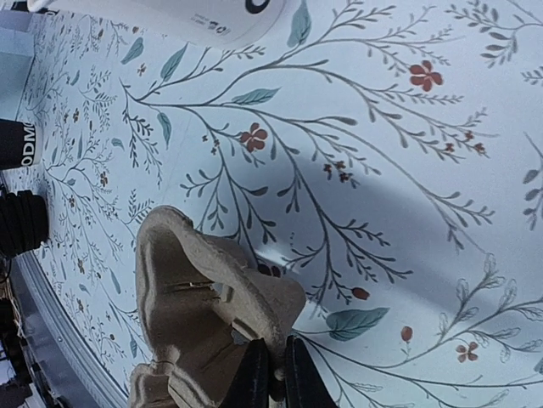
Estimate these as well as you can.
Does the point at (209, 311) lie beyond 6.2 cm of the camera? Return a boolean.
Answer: True
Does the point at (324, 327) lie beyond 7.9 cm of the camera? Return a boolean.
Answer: True
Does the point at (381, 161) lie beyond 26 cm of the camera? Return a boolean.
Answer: False
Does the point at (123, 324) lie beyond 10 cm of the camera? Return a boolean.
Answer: True
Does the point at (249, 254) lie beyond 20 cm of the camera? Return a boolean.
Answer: False
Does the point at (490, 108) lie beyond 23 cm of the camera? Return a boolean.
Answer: False
